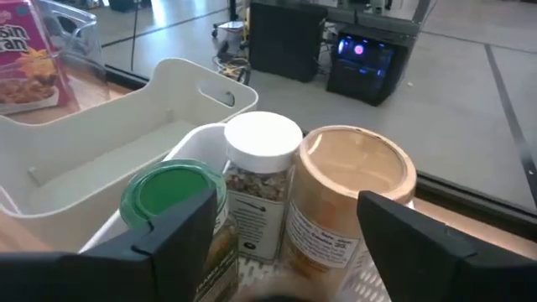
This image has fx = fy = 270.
Q1. The arm must reach the tan-lidded jar, starting from the white lid; which direction across the image is that, right or left?
A1. right

Q2. If the tan-lidded jar were nudged slightly to the left from the camera's view, would the tan-lidded jar and the white lid end up further apart or closer together?
A2. closer together

